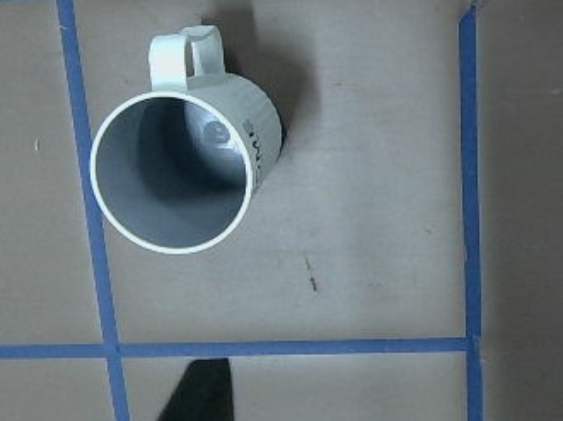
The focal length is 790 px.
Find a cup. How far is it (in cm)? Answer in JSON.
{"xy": [185, 155], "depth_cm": 49.5}
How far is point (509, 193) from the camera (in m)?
0.49
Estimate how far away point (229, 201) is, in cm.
47.3
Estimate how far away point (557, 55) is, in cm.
46.7
